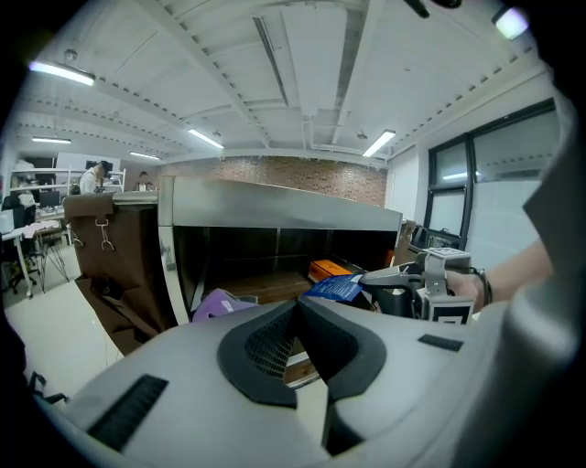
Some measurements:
closest to lens, the point at column 385, row 132 or the point at column 337, row 175:
the point at column 385, row 132
depth of the point at column 283, row 135:
3.07 m
the point at column 197, row 218 vs the point at column 272, row 176 farther:
the point at column 272, row 176
d(the point at column 272, row 176, the point at column 174, row 214):
3.77 m
depth at the point at column 346, row 294:
0.21 m
spatial distance the point at column 346, row 294 to the point at column 197, row 218:
0.27 m
